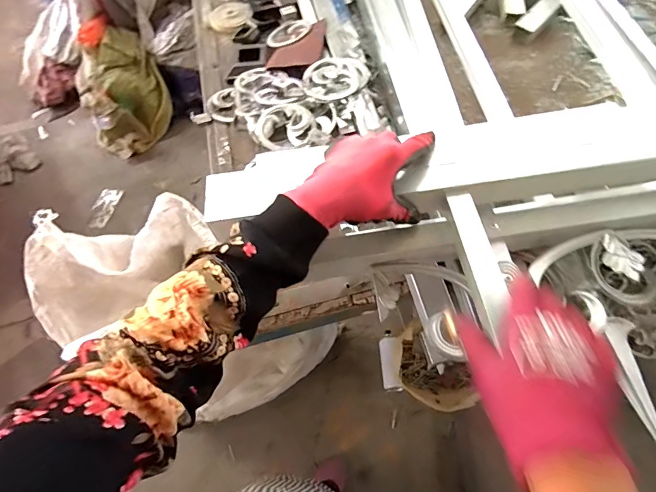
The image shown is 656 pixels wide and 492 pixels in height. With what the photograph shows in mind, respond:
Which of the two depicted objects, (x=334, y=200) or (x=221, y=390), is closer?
(x=334, y=200)

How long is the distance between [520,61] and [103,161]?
1.75m

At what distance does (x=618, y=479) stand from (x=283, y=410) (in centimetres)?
118.3

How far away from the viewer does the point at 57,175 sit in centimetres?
187.8

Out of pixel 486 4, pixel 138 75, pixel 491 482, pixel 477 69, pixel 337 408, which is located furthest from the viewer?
pixel 138 75

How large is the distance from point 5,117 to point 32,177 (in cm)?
46.9

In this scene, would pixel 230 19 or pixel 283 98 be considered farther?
pixel 230 19

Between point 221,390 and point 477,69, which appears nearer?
point 477,69

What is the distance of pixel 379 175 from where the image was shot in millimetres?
367

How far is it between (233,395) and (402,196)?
64.0 cm

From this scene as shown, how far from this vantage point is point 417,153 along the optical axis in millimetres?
398

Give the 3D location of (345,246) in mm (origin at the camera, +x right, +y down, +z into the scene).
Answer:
(20, 0, 442)

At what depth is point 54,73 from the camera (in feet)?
6.48

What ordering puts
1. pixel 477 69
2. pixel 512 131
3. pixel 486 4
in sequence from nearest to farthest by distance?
pixel 512 131
pixel 477 69
pixel 486 4

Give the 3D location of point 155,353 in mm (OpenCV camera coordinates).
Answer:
(-124, 78, 300)

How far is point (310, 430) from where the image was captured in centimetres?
124.4

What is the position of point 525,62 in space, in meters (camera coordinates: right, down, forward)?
(0.396, -0.366, 0.774)

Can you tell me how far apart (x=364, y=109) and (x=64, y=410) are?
2.034 ft

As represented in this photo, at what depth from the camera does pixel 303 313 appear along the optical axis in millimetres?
582

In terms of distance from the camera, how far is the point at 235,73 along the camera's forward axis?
81.9cm

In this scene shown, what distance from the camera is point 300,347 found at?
2.948ft

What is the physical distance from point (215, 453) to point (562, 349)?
1241 millimetres

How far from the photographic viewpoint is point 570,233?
431 millimetres
